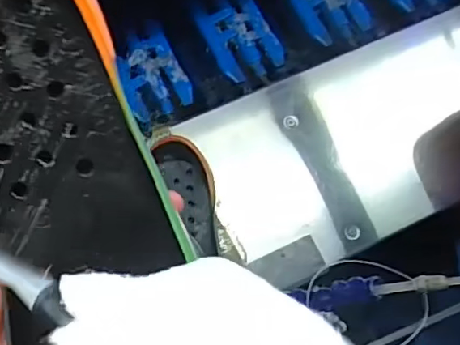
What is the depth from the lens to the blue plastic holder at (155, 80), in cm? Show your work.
Edges: (129, 31), (172, 117)
True size parallel to the image plane ≈ 12.7 cm
Size in the image = √((172 − 129)² + (117 − 31)²) = 96 px
Focal length ≈ 550 px
Depth = focal length × true size ÷ size in the image = 550 × 12.7 ÷ 96 = 72.8 cm
